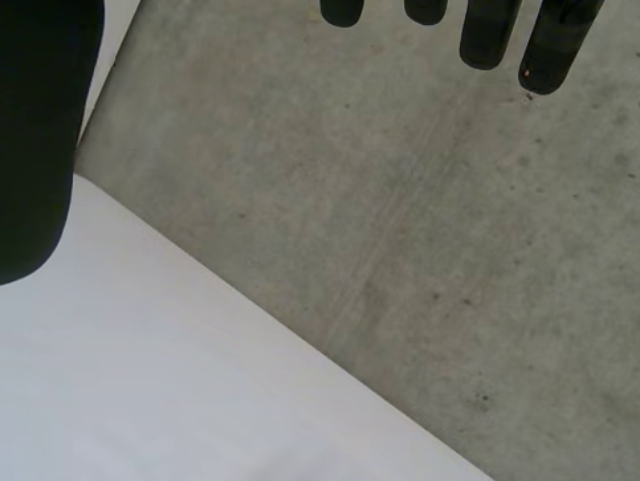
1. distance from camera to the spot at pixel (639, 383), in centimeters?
58 centimeters
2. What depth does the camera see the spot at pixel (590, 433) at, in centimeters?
60 centimeters
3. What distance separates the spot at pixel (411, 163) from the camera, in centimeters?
69 centimeters
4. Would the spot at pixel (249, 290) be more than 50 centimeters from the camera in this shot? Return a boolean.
True
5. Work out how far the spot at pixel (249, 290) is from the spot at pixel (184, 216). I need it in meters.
0.17 meters
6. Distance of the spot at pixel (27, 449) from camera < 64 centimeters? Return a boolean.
True
